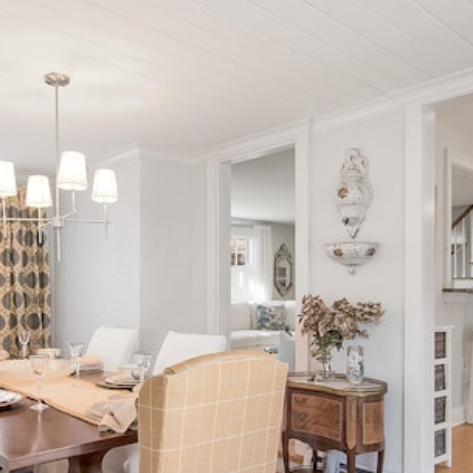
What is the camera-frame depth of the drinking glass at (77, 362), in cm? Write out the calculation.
Edge pixels: (76, 342), (76, 378)
True size across the view ≈ 17.1 cm
Size in pixels = 378 − 342 = 36 px
Focal length ≈ 540 px
Distance = focal length × true size ÷ size in pixels = 540 × 17.1 ÷ 36 = 256.5 cm
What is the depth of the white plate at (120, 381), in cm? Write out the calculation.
Edge pixels: (102, 381), (139, 383)
True size across the view ≈ 16.8 cm
Size in pixels = √((139 − 102)² + (383 − 381)²) = 37 px
Distance = focal length × true size ÷ size in pixels = 540 × 16.8 ÷ 37 = 245.2 cm
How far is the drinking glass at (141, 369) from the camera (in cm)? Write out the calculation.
Edge pixels: (142, 352), (138, 383)
True size across the view ≈ 14.9 cm
Size in pixels = √((142 − 138)² + (383 − 352)²) = 31 px
Distance = focal length × true size ÷ size in pixels = 540 × 14.9 ÷ 31 = 259.5 cm
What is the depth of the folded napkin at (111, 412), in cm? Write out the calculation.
Edge pixels: (86, 414), (137, 414)
True size across the view ≈ 16.9 cm
Size in pixels = 137 − 86 = 51 px
Distance = focal length × true size ÷ size in pixels = 540 × 16.9 ÷ 51 = 178.9 cm
